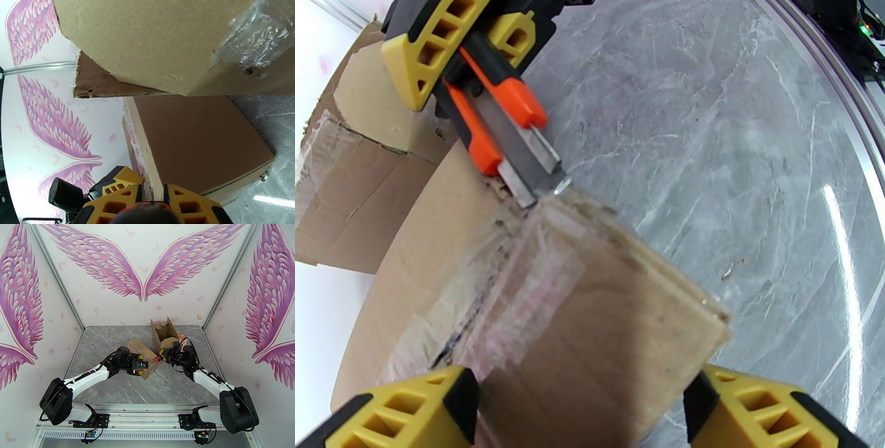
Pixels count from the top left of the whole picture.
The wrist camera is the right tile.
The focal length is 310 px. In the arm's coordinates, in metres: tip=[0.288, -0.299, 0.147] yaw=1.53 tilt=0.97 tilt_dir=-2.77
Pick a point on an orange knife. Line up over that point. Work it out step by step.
Orange knife: pixel (527, 105)
Where the gripper would land: (590, 383)
Offset right in the picture ≈ -0.002 m
Offset up in the picture ≈ 0.084 m
Picture right, in the arm's axes = (cos(yaw), sin(yaw)) = (cos(1.53), sin(1.53)) = (0.041, 0.999)
Picture up, in the arm's axes = (-sin(yaw), cos(yaw)) = (-0.999, 0.041)
Move = offset right × picture right + offset up × picture up = -0.002 × (0.041, 0.999) + 0.084 × (-0.999, 0.041) = (-0.084, 0.001) m
New position = tip + move = (0.288, -0.299) + (-0.084, 0.001) = (0.204, -0.298) m
Length of the move = √((-0.084)² + 0.001²) = 0.084 m
Lined up to begin with (within 0.02 m)? 0.084 ≥ 0.02, so no
